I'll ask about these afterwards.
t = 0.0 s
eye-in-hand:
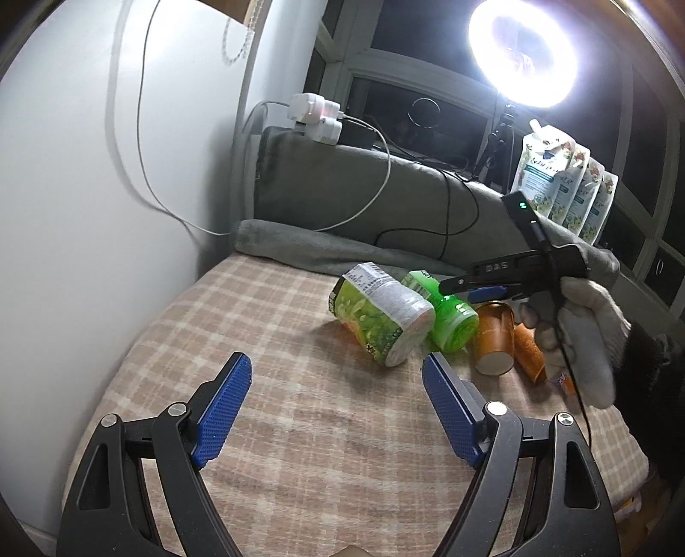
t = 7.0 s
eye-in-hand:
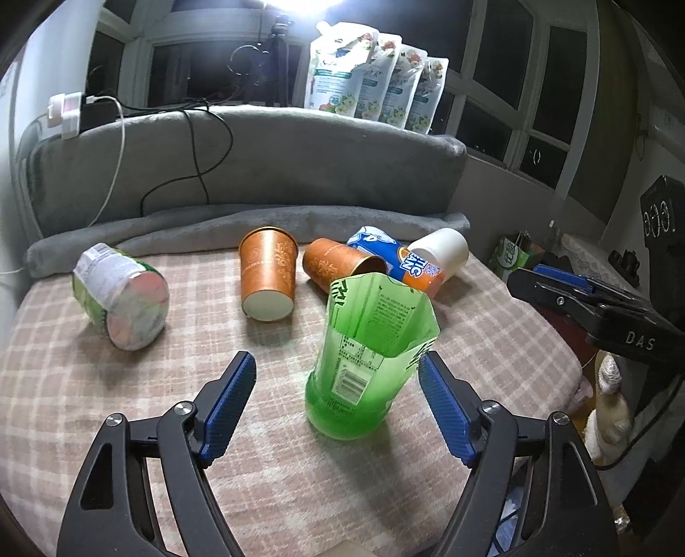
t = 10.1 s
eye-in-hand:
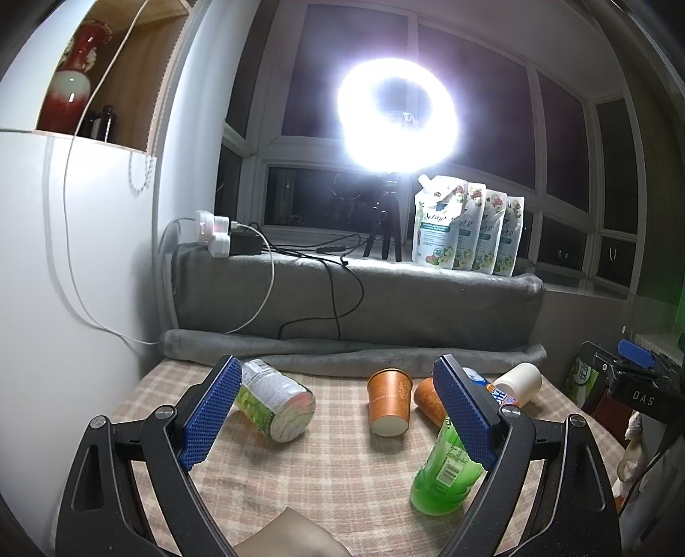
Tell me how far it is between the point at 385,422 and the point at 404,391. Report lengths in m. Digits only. 0.05
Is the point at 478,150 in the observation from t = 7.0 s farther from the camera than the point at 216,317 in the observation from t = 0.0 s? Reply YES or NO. YES
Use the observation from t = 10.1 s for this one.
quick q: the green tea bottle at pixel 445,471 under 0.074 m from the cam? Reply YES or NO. NO
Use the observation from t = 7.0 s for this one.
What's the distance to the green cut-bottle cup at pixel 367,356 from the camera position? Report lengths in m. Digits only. 0.12
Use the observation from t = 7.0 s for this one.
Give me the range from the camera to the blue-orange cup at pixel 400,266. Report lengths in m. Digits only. 0.30
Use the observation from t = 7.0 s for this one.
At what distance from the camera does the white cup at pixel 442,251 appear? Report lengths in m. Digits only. 0.33
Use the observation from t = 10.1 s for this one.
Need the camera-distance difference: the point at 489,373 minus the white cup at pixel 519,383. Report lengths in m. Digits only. 0.12
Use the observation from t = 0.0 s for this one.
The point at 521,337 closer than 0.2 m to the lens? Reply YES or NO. NO
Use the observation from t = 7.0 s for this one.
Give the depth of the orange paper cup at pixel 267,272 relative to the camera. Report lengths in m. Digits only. 0.24
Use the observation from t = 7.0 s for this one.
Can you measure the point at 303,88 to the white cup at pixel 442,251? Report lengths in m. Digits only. 0.47
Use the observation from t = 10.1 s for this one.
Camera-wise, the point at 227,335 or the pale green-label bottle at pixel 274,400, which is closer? pale green-label bottle at pixel 274,400
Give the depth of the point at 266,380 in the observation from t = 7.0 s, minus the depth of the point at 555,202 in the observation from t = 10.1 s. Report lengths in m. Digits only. -0.95
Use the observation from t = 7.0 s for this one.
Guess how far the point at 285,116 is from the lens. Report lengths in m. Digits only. 0.31
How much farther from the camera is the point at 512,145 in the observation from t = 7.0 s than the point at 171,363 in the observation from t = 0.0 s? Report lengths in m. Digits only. 1.19
